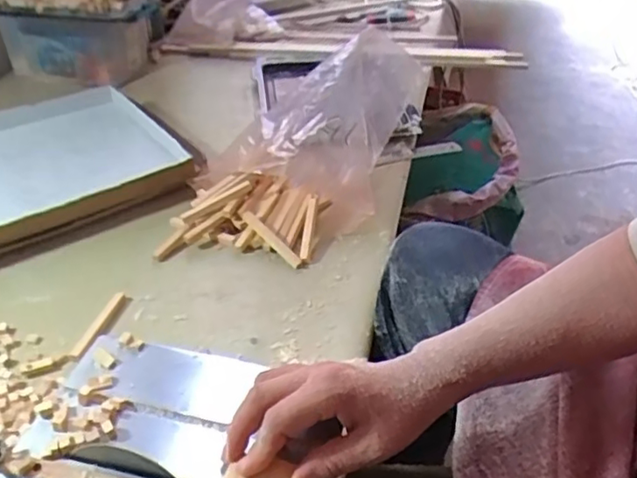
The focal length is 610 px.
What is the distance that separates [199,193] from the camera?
2.794 feet

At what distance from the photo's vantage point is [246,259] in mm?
769

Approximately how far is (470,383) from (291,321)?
0.28m

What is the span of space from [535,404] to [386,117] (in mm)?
550

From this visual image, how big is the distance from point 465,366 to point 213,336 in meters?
0.32

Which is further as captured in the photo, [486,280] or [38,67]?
[38,67]

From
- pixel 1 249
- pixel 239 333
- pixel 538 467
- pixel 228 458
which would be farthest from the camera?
pixel 1 249

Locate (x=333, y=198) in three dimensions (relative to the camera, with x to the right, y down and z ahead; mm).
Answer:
(21, -56, 849)

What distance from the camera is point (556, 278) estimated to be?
1.501 feet

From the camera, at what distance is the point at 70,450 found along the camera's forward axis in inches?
17.09

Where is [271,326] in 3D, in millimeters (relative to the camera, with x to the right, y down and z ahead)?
(-51, 97, 673)

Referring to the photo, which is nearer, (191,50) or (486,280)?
(486,280)

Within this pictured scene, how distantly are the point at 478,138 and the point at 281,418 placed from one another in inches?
44.43

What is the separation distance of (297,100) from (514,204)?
0.69 metres

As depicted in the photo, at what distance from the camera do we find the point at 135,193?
0.83 metres

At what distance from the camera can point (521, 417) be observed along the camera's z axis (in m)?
0.52

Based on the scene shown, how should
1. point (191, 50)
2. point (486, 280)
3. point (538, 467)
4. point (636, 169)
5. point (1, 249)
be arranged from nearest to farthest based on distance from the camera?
1. point (538, 467)
2. point (486, 280)
3. point (1, 249)
4. point (191, 50)
5. point (636, 169)

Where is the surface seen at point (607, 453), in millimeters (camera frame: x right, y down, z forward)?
(223, 166, 472)

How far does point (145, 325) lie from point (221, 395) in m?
0.19

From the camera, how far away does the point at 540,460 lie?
0.49m

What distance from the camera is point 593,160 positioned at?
7.799ft

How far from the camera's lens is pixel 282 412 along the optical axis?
0.40 meters

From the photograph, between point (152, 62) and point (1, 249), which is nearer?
point (1, 249)
